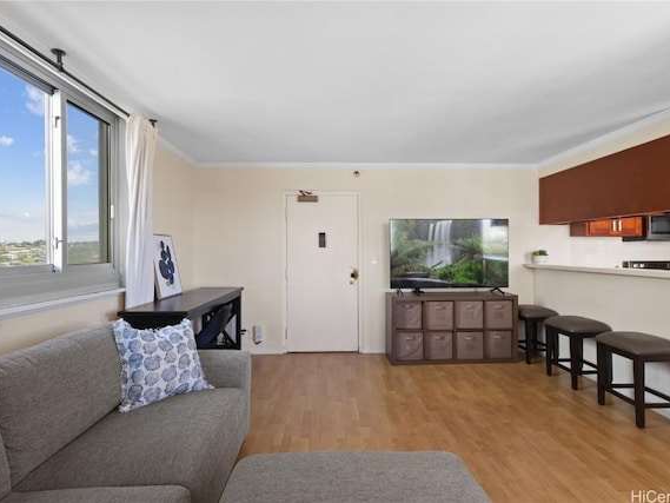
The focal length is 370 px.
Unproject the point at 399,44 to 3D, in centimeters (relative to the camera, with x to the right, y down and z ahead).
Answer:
(35, -111, 195)

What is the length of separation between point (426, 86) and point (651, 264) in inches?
153

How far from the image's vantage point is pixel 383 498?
4.01 feet

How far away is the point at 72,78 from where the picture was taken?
2.26 m

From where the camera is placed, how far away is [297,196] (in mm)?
4647

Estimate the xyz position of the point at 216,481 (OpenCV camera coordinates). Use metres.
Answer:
(-0.54, 1.06, 1.71)

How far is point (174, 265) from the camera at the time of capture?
3.75 metres

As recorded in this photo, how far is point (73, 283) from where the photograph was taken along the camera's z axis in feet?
8.03

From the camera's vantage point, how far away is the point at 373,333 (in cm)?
462

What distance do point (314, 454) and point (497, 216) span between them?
159 inches

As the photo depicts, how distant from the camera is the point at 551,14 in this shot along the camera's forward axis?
1683 millimetres

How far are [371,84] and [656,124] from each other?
2539mm

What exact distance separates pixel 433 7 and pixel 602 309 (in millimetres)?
3237

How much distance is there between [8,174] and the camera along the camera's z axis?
2.04 meters

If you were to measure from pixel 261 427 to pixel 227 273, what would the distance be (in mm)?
2312

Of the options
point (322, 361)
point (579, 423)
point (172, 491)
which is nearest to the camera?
point (172, 491)

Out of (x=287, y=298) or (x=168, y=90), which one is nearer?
(x=168, y=90)

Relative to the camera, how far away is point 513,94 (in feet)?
8.45

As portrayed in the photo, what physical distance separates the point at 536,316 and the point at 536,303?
65 centimetres

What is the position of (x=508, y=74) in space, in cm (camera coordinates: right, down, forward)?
(110, -112, 227)

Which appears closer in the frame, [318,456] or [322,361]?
[318,456]

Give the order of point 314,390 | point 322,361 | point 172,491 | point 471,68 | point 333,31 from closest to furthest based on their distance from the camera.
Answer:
1. point 172,491
2. point 333,31
3. point 471,68
4. point 314,390
5. point 322,361

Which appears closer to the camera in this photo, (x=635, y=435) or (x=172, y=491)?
(x=172, y=491)
